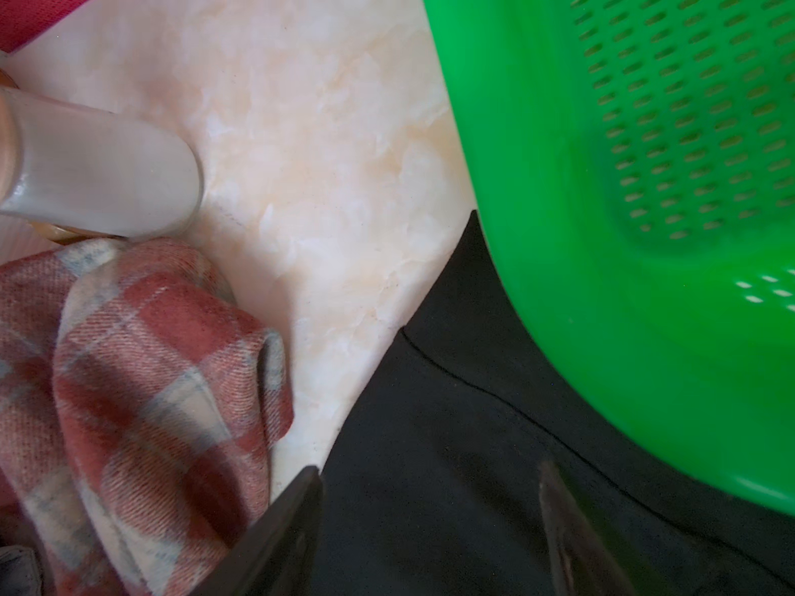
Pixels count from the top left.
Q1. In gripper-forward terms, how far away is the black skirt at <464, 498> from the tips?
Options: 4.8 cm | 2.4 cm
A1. 4.8 cm

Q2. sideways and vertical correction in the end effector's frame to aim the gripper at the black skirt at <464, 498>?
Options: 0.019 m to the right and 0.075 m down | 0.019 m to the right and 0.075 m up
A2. 0.019 m to the right and 0.075 m down

